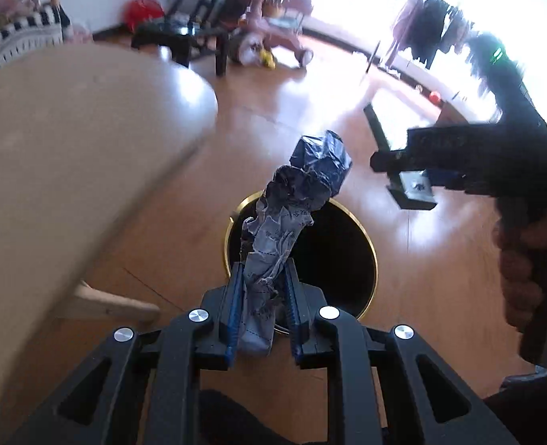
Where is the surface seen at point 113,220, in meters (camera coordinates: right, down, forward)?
(-0.076, 0.000, 0.099)

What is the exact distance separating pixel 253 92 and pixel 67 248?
1195 millimetres

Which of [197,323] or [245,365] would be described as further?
[245,365]

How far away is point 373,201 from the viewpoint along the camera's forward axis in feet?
2.859

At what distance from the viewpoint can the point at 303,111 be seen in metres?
1.104

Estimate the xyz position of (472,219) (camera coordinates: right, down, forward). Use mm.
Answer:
(1138, 7, 1065)

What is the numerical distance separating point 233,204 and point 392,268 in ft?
1.746

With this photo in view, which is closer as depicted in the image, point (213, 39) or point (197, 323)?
point (197, 323)

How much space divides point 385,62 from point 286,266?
9.148 feet

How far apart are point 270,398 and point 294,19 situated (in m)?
1.963

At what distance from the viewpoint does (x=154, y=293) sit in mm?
481

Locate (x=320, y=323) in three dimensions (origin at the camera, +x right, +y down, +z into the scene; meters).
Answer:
(0.016, 0.034, 0.077)

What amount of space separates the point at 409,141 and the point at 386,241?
72.5 cm

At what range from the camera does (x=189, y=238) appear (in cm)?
58.2

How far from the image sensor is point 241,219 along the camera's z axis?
359 mm

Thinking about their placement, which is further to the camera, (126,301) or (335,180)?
(126,301)

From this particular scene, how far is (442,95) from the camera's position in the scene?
2.228m

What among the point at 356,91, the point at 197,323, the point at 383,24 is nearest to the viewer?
the point at 197,323

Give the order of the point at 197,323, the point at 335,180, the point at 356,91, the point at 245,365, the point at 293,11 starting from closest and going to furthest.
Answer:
1. the point at 197,323
2. the point at 335,180
3. the point at 245,365
4. the point at 293,11
5. the point at 356,91

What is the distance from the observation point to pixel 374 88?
175.3 centimetres

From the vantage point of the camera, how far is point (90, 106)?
137 mm

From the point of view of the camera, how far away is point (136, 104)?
0.149 m

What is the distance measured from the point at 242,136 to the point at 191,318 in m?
0.866
